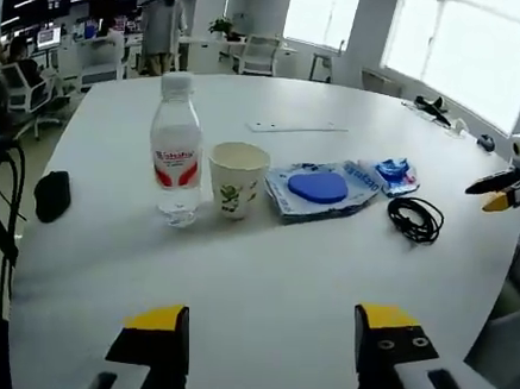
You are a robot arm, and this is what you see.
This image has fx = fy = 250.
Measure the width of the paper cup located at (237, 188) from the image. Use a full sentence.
A grasp on the paper cup located at (237, 188) requires a jaw opening of about 5.8 cm.
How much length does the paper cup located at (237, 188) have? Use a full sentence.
Based on the photo, the length of the paper cup located at (237, 188) is estimated at 9.5 cm.
